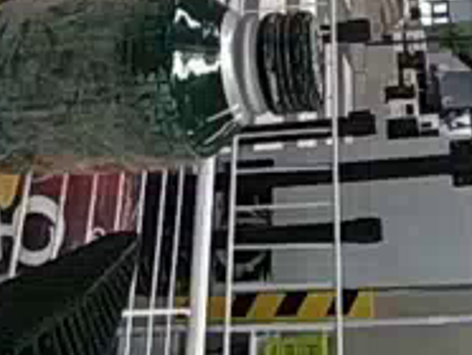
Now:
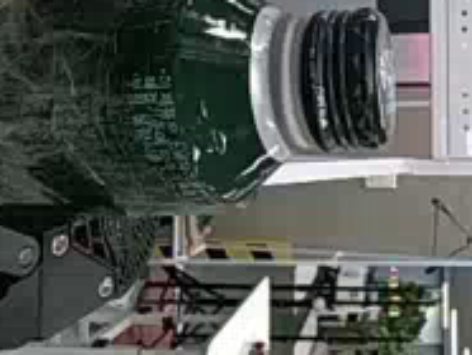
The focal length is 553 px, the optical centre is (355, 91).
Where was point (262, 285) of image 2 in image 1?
out of view
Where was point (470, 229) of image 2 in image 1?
out of view
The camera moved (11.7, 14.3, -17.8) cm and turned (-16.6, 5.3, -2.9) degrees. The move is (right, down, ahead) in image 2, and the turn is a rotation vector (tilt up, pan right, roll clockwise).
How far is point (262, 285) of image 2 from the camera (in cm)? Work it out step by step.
In image 1: out of view, so can't triangulate
Depth ≈ 166.5 cm
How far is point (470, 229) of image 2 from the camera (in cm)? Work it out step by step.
In image 1: out of view, so can't triangulate
Depth ≈ 210.6 cm
